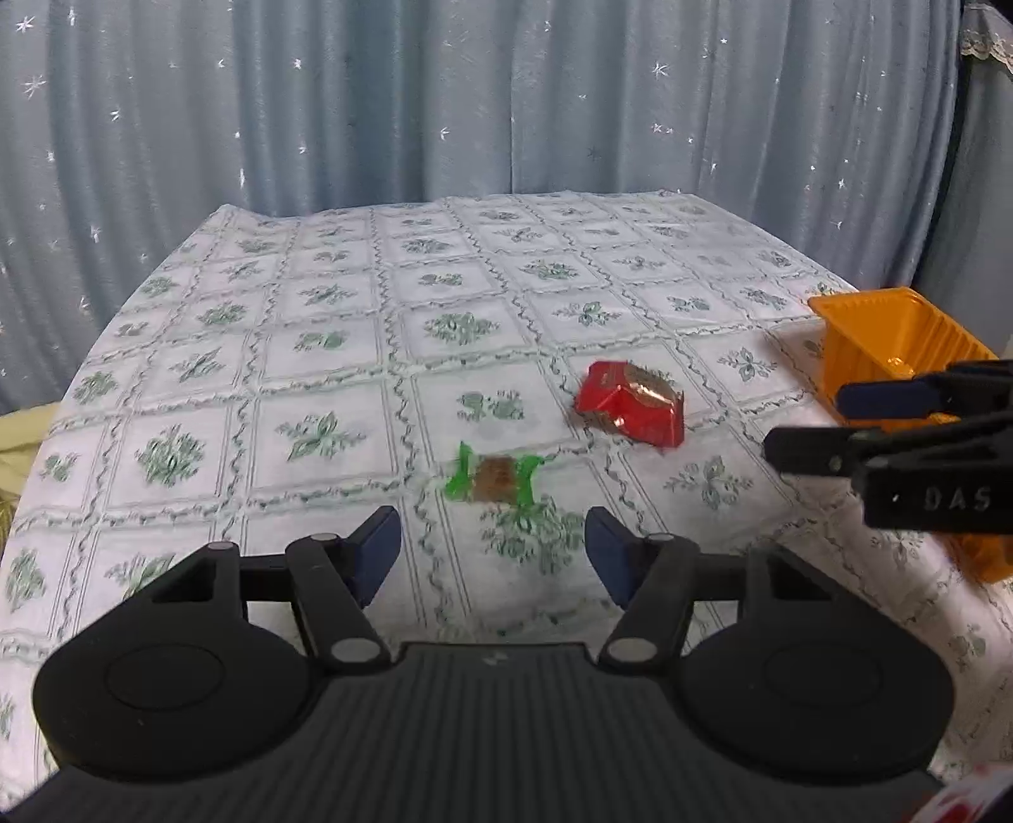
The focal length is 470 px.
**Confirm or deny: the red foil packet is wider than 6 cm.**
nope

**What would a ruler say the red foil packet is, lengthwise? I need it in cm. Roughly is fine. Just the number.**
6

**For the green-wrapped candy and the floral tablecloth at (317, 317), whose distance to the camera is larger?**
floral tablecloth

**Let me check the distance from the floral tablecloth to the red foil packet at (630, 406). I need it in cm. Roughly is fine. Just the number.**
25

